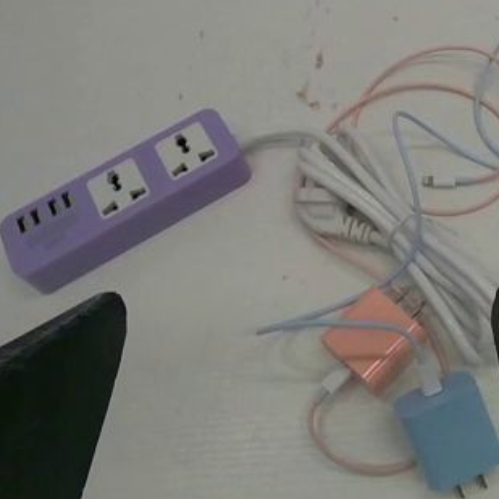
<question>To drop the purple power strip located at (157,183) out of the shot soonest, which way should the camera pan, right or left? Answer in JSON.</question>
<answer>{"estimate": "right"}</answer>
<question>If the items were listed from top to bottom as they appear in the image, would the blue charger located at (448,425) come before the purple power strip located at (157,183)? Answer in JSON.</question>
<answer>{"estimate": "no"}</answer>
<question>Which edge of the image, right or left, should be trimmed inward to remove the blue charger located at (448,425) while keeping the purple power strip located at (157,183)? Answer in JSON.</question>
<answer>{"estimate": "right"}</answer>
